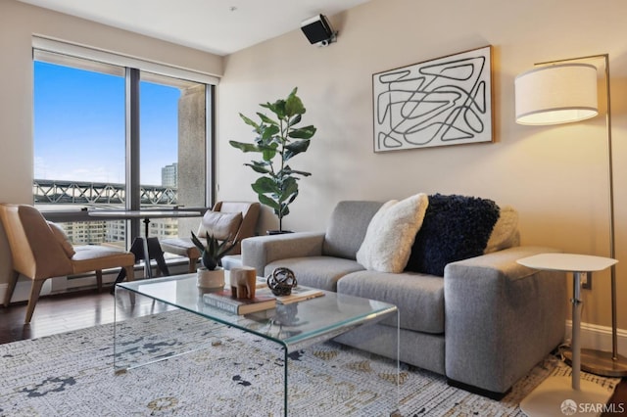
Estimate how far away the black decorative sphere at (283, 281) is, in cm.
185.9
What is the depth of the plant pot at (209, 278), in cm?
205.9
